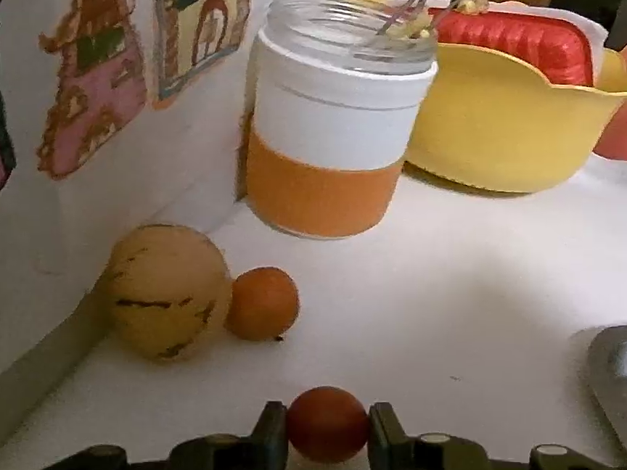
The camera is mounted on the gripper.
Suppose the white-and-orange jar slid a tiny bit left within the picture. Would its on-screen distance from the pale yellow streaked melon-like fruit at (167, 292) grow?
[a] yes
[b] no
b
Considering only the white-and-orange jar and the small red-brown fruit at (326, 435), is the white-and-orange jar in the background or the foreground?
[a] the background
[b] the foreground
a
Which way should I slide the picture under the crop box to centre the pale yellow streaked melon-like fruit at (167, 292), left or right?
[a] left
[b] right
b
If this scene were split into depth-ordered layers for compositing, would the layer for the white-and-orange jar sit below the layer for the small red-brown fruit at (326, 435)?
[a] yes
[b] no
a
